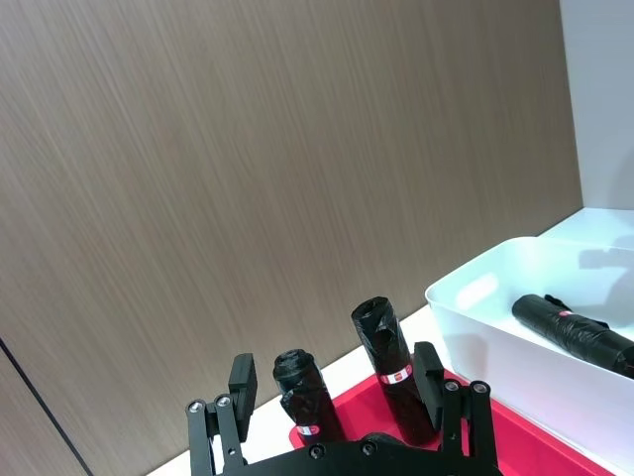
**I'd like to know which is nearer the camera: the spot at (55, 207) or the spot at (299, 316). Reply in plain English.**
The spot at (55, 207) is nearer the lens.

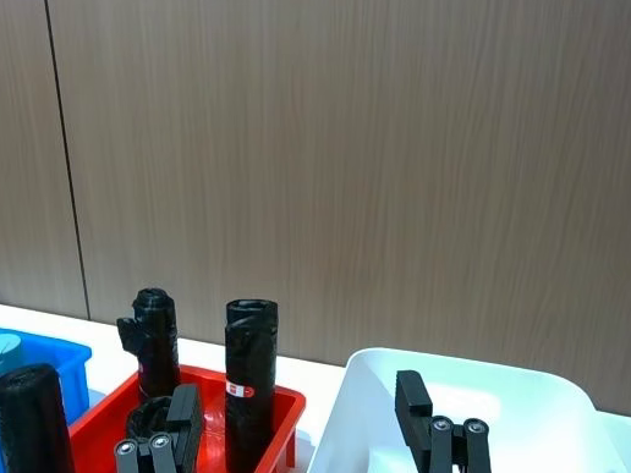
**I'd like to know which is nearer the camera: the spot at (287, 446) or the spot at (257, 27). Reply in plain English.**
The spot at (287, 446) is nearer the lens.

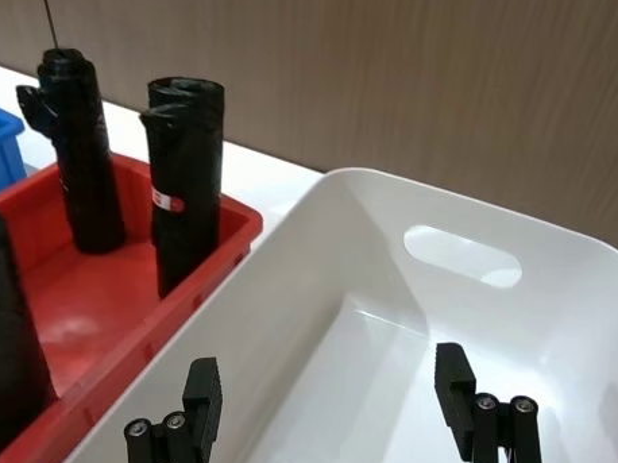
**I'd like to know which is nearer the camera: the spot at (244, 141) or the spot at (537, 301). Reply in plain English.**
The spot at (537, 301) is nearer the lens.

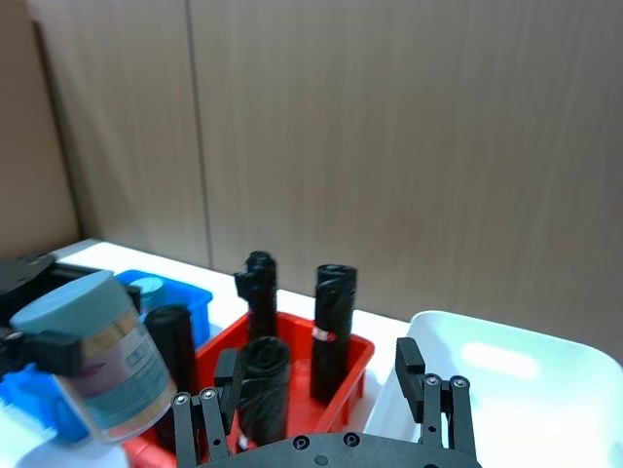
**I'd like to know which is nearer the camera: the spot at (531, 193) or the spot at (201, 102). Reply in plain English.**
The spot at (531, 193) is nearer the lens.

